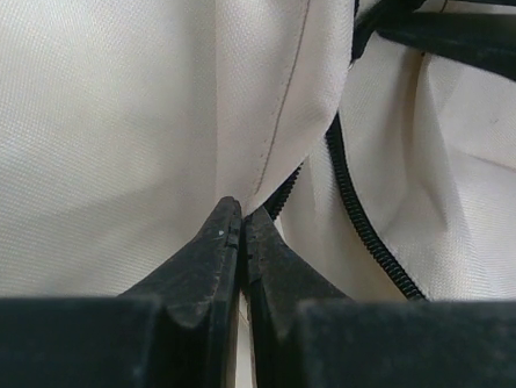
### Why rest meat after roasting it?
Resting lets the juices settle so that less runs out when the meat is cut.

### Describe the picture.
Dark gripper fingers meet at a fold of off-white fabric with black zipper edging, and a dark pointed object is at the upper right.

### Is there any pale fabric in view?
Yes, pale fabric fills much of the view.

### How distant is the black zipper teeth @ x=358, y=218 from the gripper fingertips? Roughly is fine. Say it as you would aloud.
Four centimetres.

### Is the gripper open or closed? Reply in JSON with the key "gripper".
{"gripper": "closed"}

